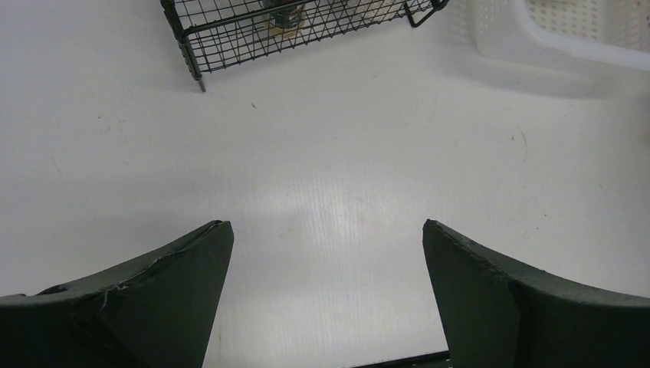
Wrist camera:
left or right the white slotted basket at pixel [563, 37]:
Right
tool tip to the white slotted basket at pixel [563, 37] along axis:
20.9cm
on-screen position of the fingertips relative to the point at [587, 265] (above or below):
Above
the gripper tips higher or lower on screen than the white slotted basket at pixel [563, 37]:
Lower
